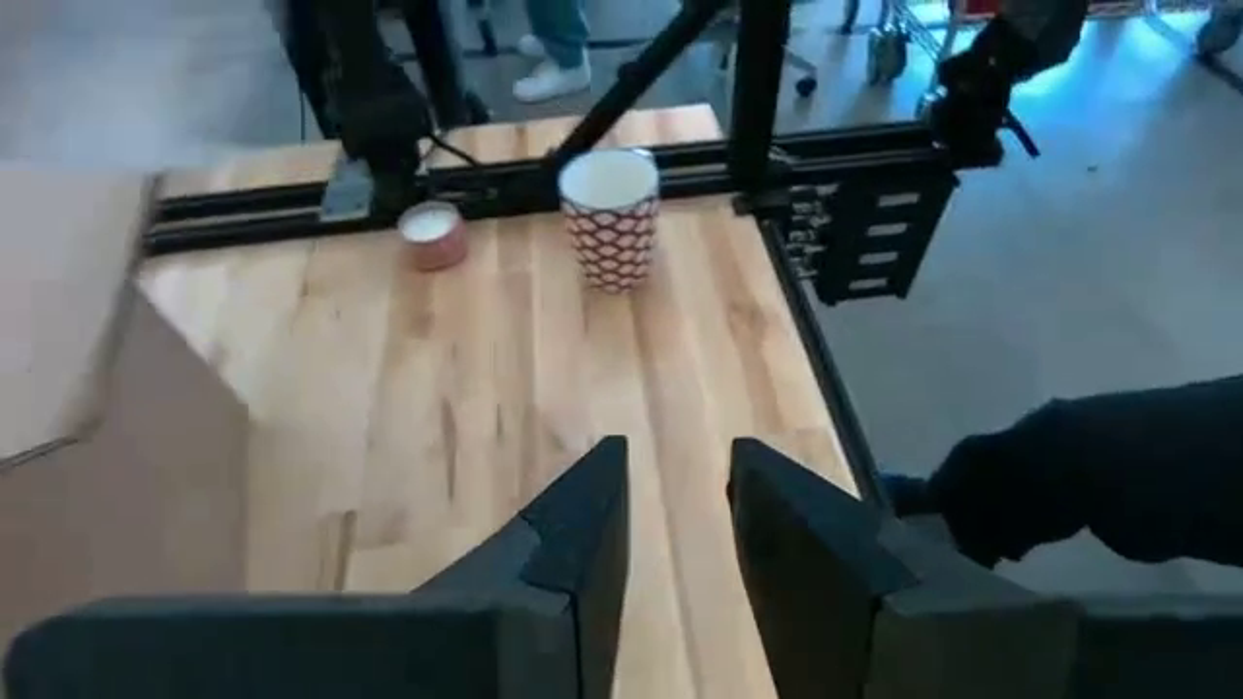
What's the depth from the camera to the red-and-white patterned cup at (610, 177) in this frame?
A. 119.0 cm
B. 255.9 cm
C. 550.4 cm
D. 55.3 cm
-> D.
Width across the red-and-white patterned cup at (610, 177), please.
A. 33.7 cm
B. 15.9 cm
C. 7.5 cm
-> C.
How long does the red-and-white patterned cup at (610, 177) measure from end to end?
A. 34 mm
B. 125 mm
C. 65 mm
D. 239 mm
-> B.
